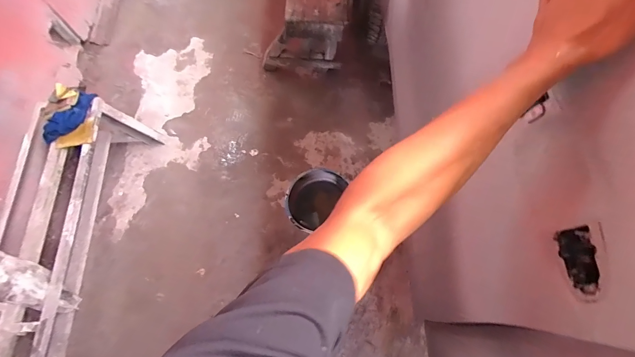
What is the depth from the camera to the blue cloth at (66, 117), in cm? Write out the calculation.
Edges: (43, 138), (96, 95)
Real size parallel to the image plane ≈ 27.8 cm
Apparent size = √((96 − 43)² + (138 − 95)²) = 68 px
Focal length ≈ 310 px
Distance from the camera = focal length × real size ÷ apparent size = 310 × 27.8 ÷ 68 = 126.7 cm
